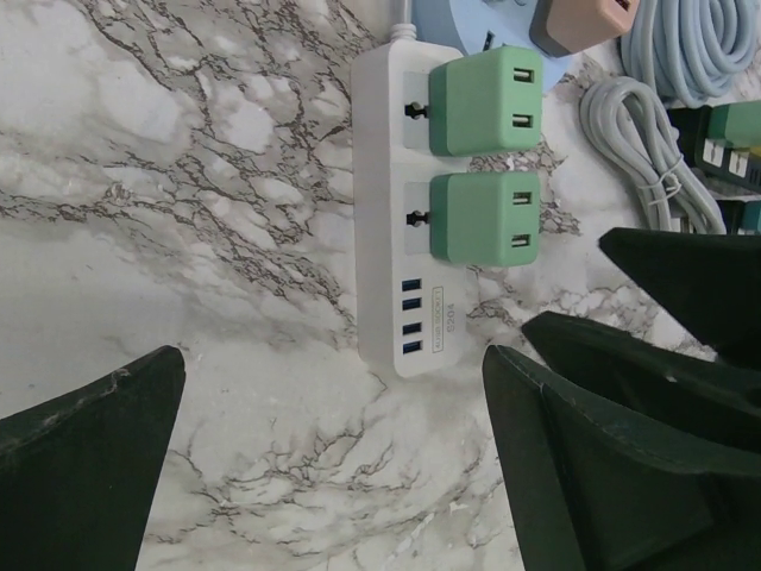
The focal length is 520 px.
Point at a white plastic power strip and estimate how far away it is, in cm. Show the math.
Pixel: (409, 286)
Edge pixels: (408, 39), (415, 374)
Apparent size = sqrt((415 - 408)^2 + (374 - 39)^2) = 335 px
Physical size ≈ 15.8 cm
Depth = focal length * physical size / apparent size = 520 * 15.8 / 335 = 24.5 cm
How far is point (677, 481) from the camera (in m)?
0.062
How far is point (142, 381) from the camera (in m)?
0.118
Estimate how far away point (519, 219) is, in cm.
21.9
